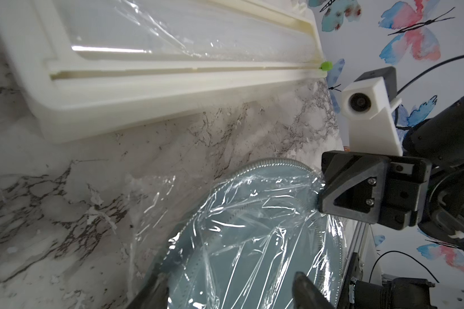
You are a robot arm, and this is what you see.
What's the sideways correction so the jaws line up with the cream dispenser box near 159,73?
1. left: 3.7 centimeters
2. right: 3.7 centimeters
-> 1
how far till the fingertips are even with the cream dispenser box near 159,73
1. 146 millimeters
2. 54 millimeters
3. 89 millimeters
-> 2
